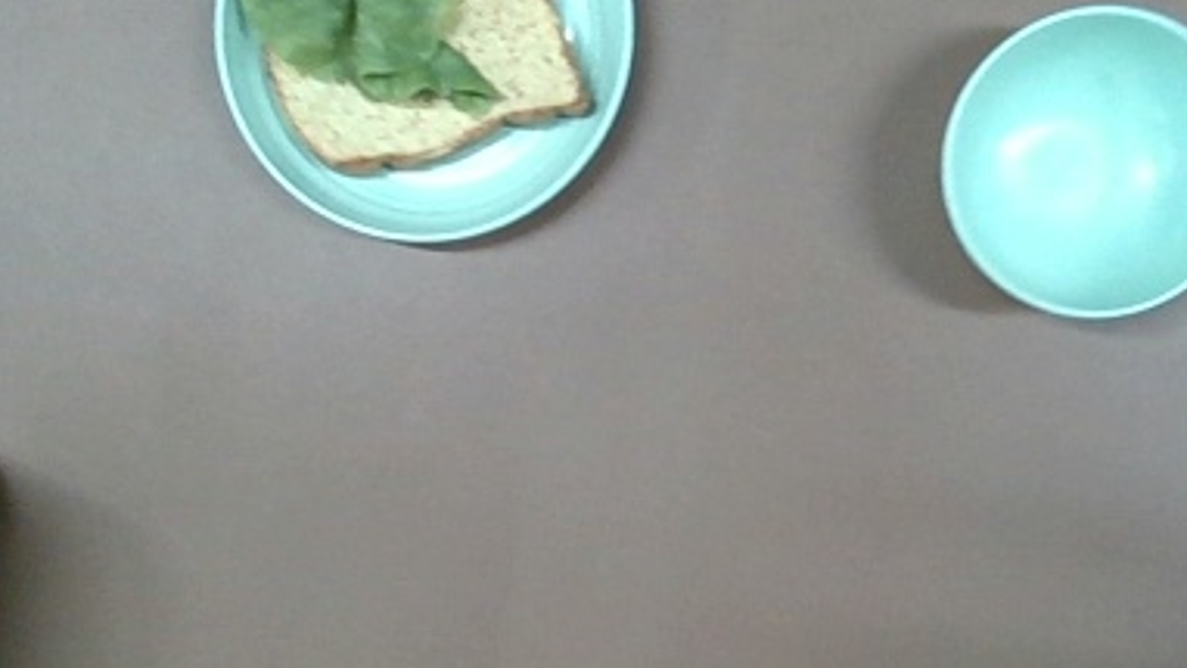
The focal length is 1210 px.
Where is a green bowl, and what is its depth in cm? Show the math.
Location: (1104, 138)
Endpoints: (1099, 7), (1099, 318)
Size in pixels = 318 - 7 = 311 px
Real size ≈ 13.6 cm
Depth = focal length × real size / size in pixels = 1210 × 13.6 / 311 = 52.9 cm
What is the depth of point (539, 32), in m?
0.562
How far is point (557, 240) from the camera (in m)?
0.596
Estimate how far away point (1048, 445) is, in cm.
59.2
